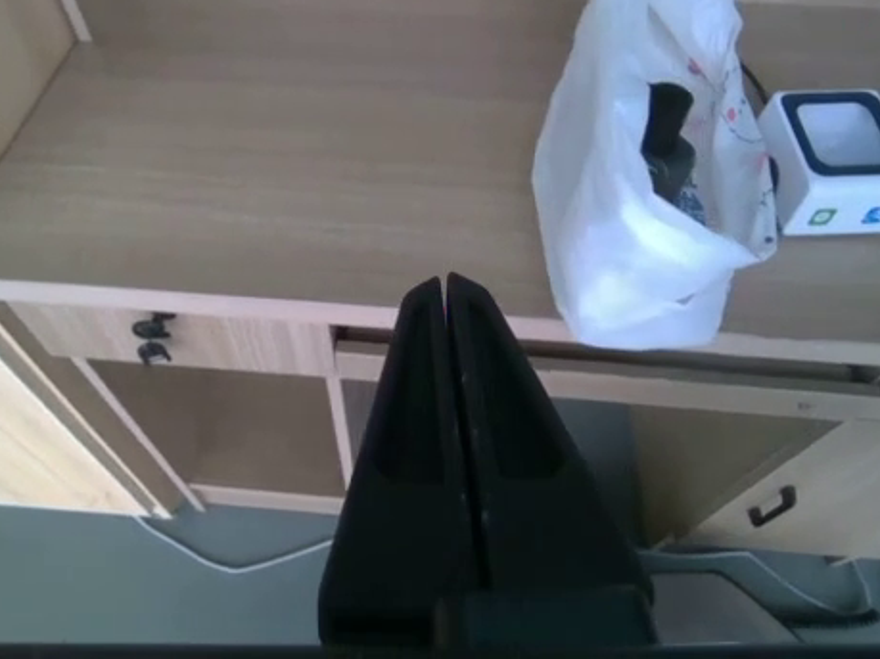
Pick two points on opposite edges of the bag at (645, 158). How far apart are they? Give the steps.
Physical size ≈ 20.4 cm
Opposite edges: (533, 173), (761, 143)
Apparent size = √((761 - 533)² + (173 - 143)²) = 230 px
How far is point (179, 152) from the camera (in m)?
0.59
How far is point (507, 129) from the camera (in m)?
0.61
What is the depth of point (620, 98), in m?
0.41
